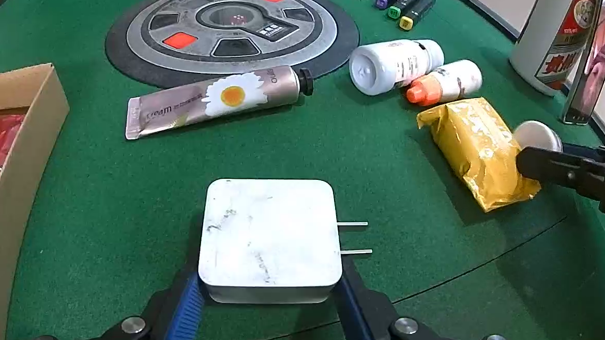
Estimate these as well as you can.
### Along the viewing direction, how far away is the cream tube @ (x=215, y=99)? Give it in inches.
Around 6.8 in.

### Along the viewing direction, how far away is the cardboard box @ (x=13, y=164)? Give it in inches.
Around 4.5 in.

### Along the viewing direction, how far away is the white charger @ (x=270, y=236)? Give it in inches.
Around 4.4 in.

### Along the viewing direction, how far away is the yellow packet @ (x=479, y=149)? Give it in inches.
Around 6.0 in.

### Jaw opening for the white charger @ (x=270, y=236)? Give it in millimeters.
It measures about 50 mm.

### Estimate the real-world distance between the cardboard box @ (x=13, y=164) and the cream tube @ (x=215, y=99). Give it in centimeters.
About 11.4 cm.

